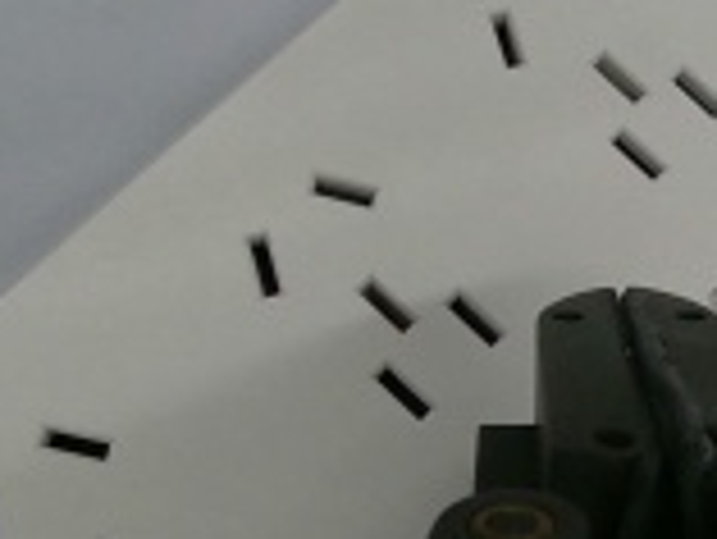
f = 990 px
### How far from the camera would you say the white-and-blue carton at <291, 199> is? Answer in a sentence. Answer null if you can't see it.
null

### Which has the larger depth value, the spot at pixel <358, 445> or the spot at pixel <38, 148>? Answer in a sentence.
From the camera's viewpoint, the farther of the spot at pixel <358, 445> and the spot at pixel <38, 148> is the spot at pixel <38, 148>.

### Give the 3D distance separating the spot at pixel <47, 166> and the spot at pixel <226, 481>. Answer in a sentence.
The real-world distance between the spot at pixel <47, 166> and the spot at pixel <226, 481> is approximately 6.3 centimeters.

